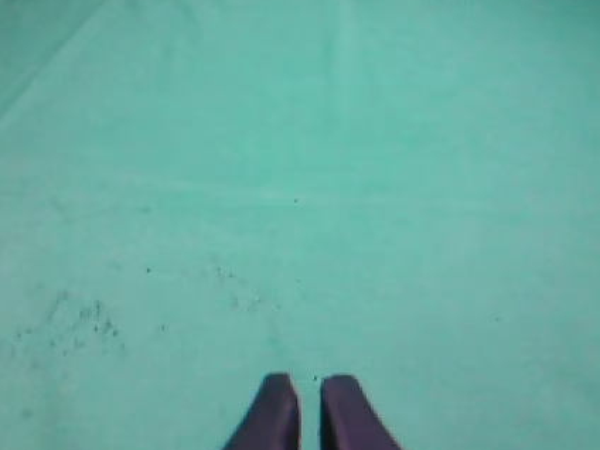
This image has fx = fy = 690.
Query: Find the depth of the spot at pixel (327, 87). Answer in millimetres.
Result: 492
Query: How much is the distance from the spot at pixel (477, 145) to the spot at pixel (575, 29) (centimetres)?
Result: 19.2
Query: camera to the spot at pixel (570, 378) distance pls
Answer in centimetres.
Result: 28.1
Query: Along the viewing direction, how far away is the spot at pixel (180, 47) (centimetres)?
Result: 56.3
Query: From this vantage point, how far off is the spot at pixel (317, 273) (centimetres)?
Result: 34.0
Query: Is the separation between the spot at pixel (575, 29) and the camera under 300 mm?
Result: nope
